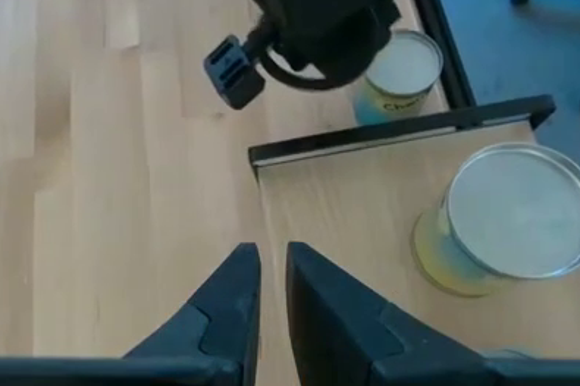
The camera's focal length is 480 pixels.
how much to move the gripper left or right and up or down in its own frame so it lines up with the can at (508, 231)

127 millimetres right, 45 millimetres down.

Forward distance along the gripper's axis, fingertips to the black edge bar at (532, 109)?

~220 millimetres.

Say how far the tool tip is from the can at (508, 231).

~174 millimetres.

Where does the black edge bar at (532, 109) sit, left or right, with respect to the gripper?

Right.

